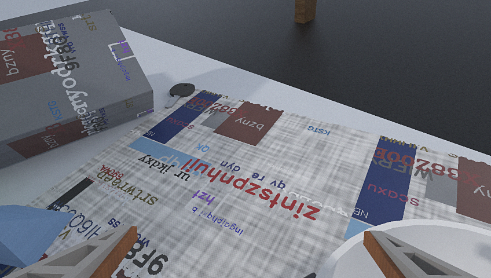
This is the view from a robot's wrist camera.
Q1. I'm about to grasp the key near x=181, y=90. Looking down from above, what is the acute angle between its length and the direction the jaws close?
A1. 75°.

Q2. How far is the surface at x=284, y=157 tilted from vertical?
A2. 90°.

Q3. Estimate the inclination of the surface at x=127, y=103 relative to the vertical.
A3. 35°.

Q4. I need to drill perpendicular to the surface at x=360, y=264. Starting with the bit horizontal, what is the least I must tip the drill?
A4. 27°.

